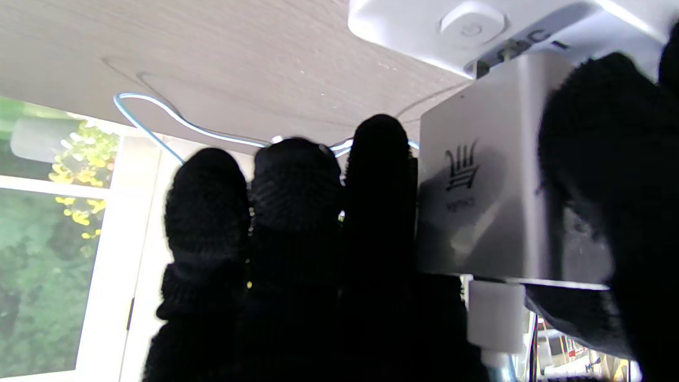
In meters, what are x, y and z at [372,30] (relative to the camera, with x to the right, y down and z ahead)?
(0.010, -0.051, 0.107)

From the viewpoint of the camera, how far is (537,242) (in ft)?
0.23

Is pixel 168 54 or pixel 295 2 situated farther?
pixel 168 54

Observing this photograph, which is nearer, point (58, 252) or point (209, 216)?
point (209, 216)

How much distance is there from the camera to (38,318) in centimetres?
38.1

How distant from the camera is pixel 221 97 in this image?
248 mm

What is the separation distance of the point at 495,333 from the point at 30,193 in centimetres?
48.8

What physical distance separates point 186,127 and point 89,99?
8.3 cm

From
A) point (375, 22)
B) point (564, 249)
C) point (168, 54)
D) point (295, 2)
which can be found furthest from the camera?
point (168, 54)

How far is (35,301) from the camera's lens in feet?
1.24

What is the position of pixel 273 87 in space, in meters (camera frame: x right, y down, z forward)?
(-0.043, -0.068, 0.221)

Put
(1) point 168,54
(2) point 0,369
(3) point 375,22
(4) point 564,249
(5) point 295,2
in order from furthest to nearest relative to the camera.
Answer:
(2) point 0,369 → (1) point 168,54 → (5) point 295,2 → (3) point 375,22 → (4) point 564,249

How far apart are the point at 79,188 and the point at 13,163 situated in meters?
0.07

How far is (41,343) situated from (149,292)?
0.391 ft

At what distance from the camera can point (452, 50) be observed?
11.1 cm

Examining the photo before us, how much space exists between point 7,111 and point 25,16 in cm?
26.4

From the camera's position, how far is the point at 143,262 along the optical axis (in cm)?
44.3

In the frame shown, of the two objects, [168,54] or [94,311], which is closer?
[168,54]

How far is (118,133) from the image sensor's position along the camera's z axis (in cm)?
40.9

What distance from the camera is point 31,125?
0.36 meters

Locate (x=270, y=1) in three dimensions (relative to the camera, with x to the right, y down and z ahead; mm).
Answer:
(-29, -78, 138)

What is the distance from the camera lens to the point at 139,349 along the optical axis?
1.455ft

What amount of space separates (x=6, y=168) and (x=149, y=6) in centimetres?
35.8
